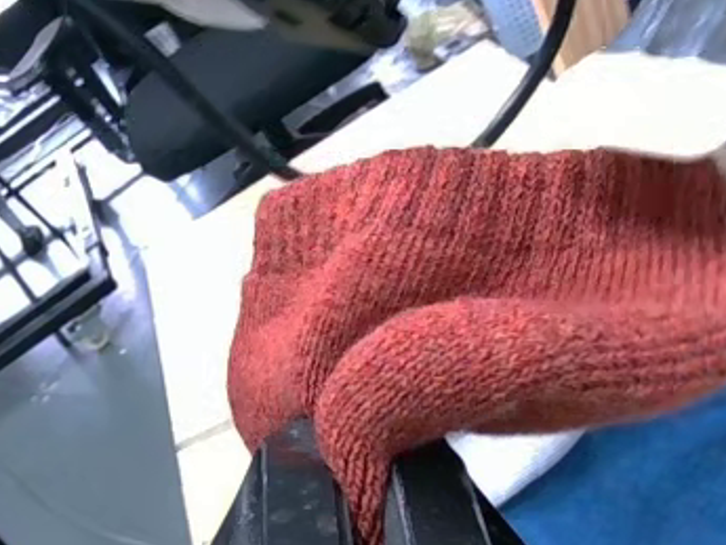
Pixel (306, 13) vs pixel (268, 491): is the first one farther from the camera?
Yes
How far would I have to move to get from pixel (287, 379) to pixel (339, 316) in a straight line?
That's roughly 1.0 cm.
Measure the straight-line distance from pixel (268, 491) to pixel (548, 198).
Roughly 4.3 cm.
At what distance from the camera does pixel (468, 160) appear?
It's about 9.3 cm away.
What's the distance to pixel (287, 379) from the camera position?
Pixel (287, 379) sits about 9.2 cm away.
I'd like the distance from the camera to pixel (522, 295).
I'd say 8.5 cm.
What's the z-distance of pixel (548, 198) from the camera?
Close to 8.9 cm.
Need depth of pixel (339, 316) from the camera.
Close to 9.0 cm.
